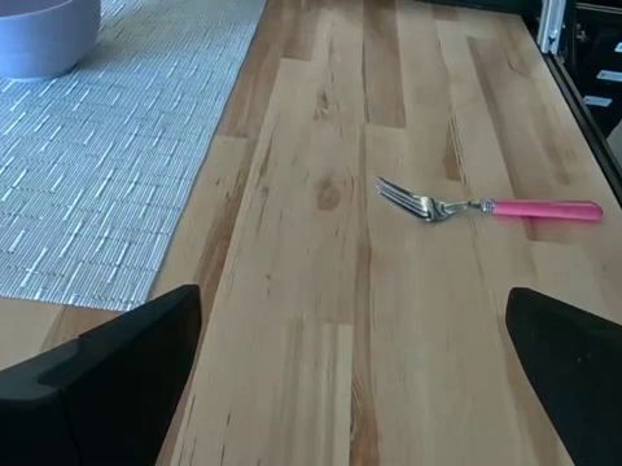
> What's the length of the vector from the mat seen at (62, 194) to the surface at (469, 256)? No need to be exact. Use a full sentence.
The real-world distance between the mat seen at (62, 194) and the surface at (469, 256) is approximately 302 mm.
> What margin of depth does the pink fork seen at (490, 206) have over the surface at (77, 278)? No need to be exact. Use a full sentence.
The additional distance from the camera to the pink fork seen at (490, 206), beyond the surface at (77, 278), is 67 mm.
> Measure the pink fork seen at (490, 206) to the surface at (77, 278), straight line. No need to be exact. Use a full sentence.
The real-world distance between the pink fork seen at (490, 206) and the surface at (77, 278) is approximately 304 mm.
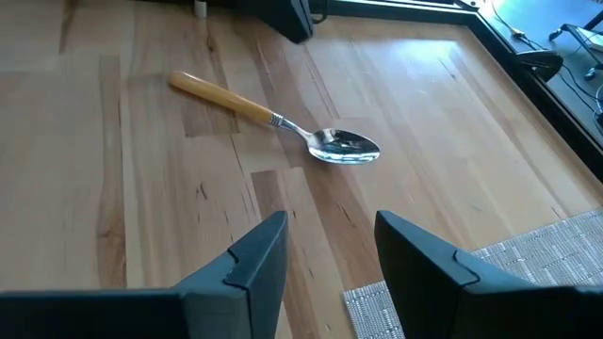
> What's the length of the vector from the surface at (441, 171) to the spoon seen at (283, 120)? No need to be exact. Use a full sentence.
The real-world distance between the surface at (441, 171) and the spoon seen at (283, 120) is approximately 162 mm.
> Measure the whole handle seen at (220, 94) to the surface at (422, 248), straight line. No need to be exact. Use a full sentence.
The real-world distance between the whole handle seen at (220, 94) and the surface at (422, 248) is approximately 227 mm.
